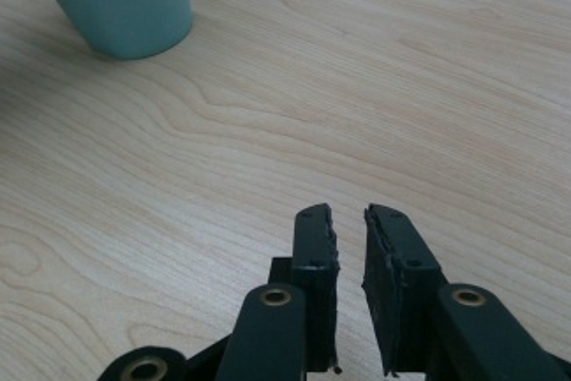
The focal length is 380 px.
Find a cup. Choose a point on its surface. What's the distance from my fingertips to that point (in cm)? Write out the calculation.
Where the fingertips would meet: at (345, 233), depth ≈ 11.2 cm
Cup: at (129, 29), depth ≈ 22.9 cm
Ahead = object depth − fingertip depth = 22.9 − 11.2 = 11.7 cm
Right of the fingertips ≈ -12.0 cm
Down from the fingertips ≈ -11.6 cm
Straight-line distance = √(ahead² + right² + down²) = √(11.7² + (-12.0)² + (-11.6)²) = 20.4 cm
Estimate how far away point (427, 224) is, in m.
0.17
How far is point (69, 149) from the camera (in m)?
0.20
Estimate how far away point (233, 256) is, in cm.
16.5
